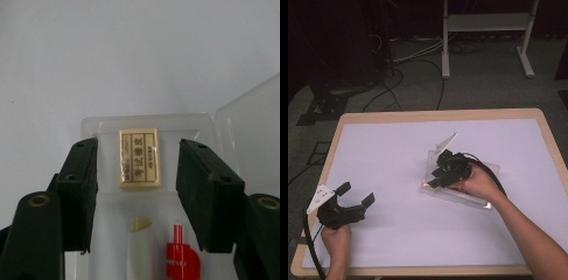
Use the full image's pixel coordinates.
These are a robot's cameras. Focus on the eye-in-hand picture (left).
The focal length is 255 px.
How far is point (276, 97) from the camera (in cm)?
13.1
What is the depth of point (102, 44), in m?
0.183
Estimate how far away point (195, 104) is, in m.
0.160
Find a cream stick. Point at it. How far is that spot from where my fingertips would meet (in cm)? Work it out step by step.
Where the fingertips would meet: at (132, 154), depth: about 11.2 cm
Cream stick: at (140, 245), depth: about 12.4 cm
Forward = object depth - fingertip depth = 12.4 - 11.2 = 1.2 cm
Right of the fingertips: about 0.5 cm
Down from the fingertips: about 4.5 cm
Total distance = sqrt(forward^2 + right^2 + down^2) = sqrt(1.2^2 + 0.5^2 + 4.5^2) = 4.7 cm
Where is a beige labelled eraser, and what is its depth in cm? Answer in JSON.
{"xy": [140, 159], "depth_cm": 13.7}
